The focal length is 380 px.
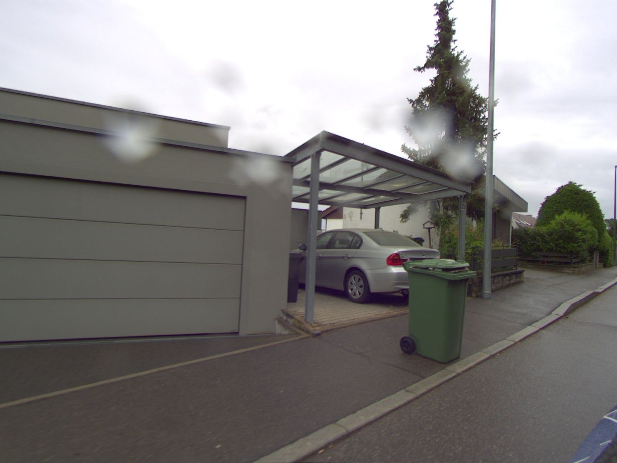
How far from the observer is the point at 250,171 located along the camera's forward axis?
622cm

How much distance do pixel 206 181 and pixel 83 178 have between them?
1.67 m

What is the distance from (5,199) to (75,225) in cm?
85

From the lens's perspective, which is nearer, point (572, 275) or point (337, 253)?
point (337, 253)

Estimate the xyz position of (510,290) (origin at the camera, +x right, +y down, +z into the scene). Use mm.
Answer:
(4825, 1355, 9168)

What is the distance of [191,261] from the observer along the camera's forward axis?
19.4 feet

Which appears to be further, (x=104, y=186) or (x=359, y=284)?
(x=359, y=284)

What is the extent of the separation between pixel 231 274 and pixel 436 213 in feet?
24.2

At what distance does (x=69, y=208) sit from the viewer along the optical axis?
17.3 feet

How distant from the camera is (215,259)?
6.03 meters

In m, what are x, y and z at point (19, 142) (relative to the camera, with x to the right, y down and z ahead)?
(-3.77, -1.11, 4.99)

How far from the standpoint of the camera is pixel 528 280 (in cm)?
1079

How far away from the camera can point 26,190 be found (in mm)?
5074

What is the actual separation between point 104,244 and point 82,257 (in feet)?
1.06

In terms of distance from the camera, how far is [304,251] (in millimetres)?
8854

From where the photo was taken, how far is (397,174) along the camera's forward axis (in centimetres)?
782

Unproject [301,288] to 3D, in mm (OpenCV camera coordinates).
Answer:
(-174, 1269, 8899)

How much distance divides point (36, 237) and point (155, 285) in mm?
1634

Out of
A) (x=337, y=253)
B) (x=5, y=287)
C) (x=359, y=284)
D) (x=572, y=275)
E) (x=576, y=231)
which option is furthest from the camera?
(x=576, y=231)

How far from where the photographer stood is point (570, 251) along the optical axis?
17102 millimetres

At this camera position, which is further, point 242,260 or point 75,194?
point 242,260

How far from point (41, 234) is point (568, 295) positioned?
33.5 ft

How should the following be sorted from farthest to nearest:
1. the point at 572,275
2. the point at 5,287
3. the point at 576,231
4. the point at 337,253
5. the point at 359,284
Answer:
the point at 576,231
the point at 572,275
the point at 337,253
the point at 359,284
the point at 5,287
